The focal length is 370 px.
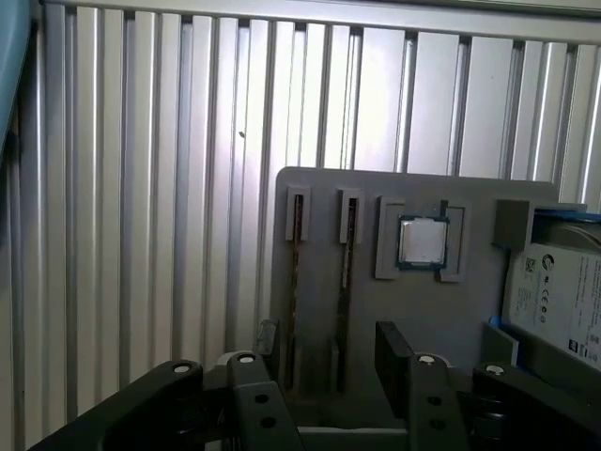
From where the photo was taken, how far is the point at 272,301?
27.2 centimetres

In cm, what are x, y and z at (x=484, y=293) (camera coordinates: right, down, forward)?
(13.6, 4.7, 27.4)

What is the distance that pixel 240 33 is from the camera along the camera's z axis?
0.260 meters

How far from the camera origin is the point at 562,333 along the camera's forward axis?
8.40 inches

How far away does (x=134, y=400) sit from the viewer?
8.7 centimetres

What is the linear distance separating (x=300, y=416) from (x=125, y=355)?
14.2 cm

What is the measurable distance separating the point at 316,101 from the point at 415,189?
0.310 ft

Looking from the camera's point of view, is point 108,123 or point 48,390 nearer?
point 108,123

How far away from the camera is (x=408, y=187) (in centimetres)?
26.3

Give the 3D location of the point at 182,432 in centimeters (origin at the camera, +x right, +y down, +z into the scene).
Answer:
(-3.2, 5.4, 9.9)

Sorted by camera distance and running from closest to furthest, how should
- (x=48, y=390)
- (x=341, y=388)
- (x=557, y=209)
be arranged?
(x=557, y=209)
(x=341, y=388)
(x=48, y=390)

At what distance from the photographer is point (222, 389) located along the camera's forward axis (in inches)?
4.07

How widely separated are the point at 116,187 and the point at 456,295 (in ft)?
0.858

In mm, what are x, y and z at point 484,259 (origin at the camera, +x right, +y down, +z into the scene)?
(134, 22, 271)

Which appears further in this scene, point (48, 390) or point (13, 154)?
point (48, 390)

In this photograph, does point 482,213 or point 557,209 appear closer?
point 557,209

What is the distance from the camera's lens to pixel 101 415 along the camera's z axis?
0.081m

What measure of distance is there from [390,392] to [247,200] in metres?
0.180

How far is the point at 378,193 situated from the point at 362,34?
11.3 cm

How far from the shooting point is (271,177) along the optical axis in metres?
0.270

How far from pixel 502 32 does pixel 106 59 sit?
0.282m

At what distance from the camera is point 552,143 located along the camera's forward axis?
0.272 meters

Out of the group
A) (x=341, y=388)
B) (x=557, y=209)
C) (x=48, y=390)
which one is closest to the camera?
(x=557, y=209)
